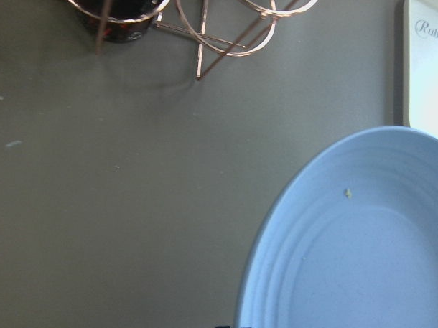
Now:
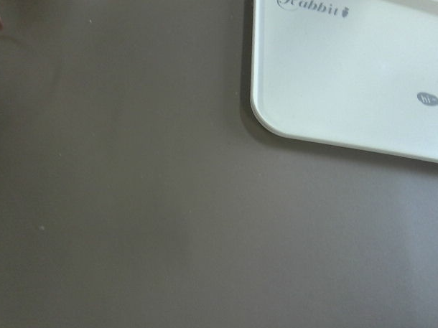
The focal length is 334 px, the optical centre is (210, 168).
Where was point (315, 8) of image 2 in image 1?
[437, 37]
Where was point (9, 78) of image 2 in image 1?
[247, 92]
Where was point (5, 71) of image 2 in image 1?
[244, 85]
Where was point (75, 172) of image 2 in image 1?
hidden
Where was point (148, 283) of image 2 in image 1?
hidden
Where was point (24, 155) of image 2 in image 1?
[268, 161]
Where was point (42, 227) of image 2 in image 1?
hidden
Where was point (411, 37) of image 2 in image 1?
out of view
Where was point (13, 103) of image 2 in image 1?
[254, 116]
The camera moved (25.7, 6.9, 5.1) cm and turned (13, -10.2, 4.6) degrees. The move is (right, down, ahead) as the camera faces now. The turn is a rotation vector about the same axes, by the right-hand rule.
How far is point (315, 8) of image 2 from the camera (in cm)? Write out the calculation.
In image 1: (437, 37)
Lens distortion: small
Without the rotation = (437, 37) rotated by (-13, 10.2, -4.6) degrees = (505, 85)
Disparity in x = 505 - 315 = 190 px
Pixels from centre = 505 - 210 = 295 px
Depth = (focal length * move right - pixels from centre * move ahead) / disparity = (334 * 25.7 - 295 * 5.1) / 190 = (8583.8 - 1504.5) / 190 = 7079.3 / 190 = 37.3 cm
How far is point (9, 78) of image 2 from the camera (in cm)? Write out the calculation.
In image 1: (247, 92)
Lens distortion: small
Without the rotation = (247, 92) rotated by (-13, 10.2, -4.6) degrees = (304, 163)
Disparity in x = 304 - 9 = 295 px
Pixels from centre = 304 - 210 = 94 px
Depth = (focal length * move right - pixels from centre * move ahead) / disparity = (334 * 25.7 - 94 * 5.1) / 295 = (8583.8 - 479.4) / 295 = 8104.4 / 295 = 27.5 cm
